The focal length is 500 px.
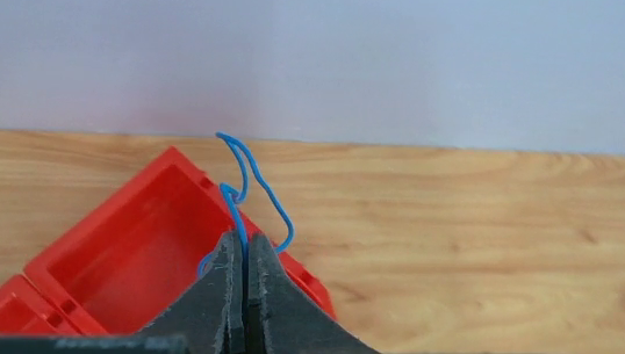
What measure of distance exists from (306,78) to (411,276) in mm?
193

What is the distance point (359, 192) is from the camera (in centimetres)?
44.8

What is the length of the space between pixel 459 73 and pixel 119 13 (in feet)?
0.780

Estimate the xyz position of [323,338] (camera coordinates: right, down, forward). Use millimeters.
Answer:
(2, 25, 77)

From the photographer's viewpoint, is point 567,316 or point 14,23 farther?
point 567,316

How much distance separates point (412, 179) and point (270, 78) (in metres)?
0.185

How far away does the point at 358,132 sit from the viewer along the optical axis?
0.448 metres

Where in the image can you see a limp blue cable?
(264, 183)

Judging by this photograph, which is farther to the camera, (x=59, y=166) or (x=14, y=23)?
(x=59, y=166)

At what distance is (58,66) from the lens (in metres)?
0.305

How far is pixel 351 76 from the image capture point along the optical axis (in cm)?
36.0

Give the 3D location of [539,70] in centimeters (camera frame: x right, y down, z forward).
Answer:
(16.2, -7.7, 38.4)

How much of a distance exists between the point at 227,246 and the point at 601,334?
462 millimetres

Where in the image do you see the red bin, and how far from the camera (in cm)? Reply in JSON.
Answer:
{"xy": [127, 246], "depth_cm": 34.6}

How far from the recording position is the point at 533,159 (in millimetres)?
528

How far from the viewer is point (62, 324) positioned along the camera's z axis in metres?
0.266

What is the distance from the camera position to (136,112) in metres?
0.368

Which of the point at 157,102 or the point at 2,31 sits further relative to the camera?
the point at 157,102

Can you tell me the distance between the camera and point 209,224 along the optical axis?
338 millimetres
